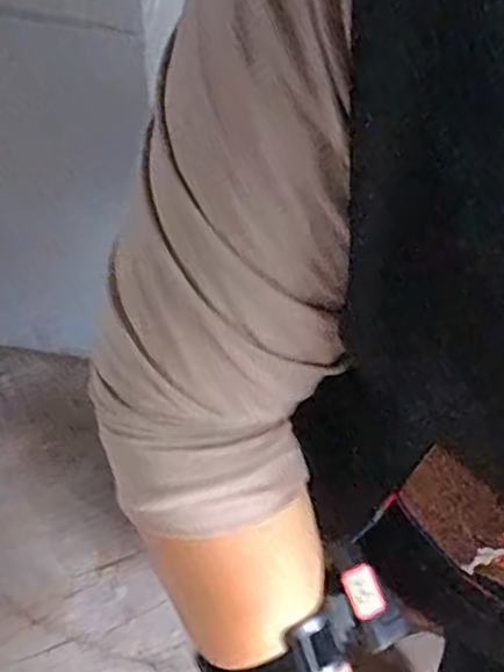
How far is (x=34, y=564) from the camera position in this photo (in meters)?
1.212

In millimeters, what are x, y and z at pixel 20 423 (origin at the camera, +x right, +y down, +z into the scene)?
(-417, 161, 1305)

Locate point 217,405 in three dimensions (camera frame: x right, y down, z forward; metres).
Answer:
(-0.015, 0.031, 0.317)

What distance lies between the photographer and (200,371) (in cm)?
30.3

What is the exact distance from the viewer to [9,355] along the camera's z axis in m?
1.387

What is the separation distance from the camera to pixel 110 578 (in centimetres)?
121.6

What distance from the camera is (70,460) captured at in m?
1.285

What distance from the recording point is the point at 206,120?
234 mm

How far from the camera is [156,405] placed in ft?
1.099

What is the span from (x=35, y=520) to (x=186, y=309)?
1065mm

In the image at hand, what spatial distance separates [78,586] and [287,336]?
1.065 m

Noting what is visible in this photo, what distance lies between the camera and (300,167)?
0.223 meters

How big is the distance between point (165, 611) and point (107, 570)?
0.121 meters

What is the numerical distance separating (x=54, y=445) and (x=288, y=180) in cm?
115.0

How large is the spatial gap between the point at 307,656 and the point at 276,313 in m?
0.201

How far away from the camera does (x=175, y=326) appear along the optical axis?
0.289 meters

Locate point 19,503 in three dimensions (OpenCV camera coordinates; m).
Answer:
(-0.404, 0.293, 1.244)
